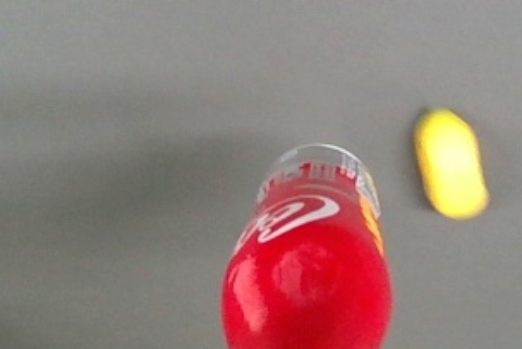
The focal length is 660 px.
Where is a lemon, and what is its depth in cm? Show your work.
Position in the image: (450, 160)
Opposite edges: (438, 109), (460, 218)
Apparent size = √((460 - 438)² + (218 - 109)²) = 111 px
Actual size ≈ 8.7 cm
Distance from the camera = focal length · actual size / apparent size = 660 · 8.7 / 111 = 51.7 cm
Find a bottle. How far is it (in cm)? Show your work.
Position in the image: (301, 289)
Opposite edges: (225, 339), (383, 339)
Apparent size = 383 - 225 = 158 px
Actual size ≈ 4.2 cm
Distance from the camera = focal length · actual size / apparent size = 660 · 4.2 / 158 = 17.5 cm
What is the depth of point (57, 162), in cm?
52.9
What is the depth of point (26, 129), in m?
0.519
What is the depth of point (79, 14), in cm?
48.8
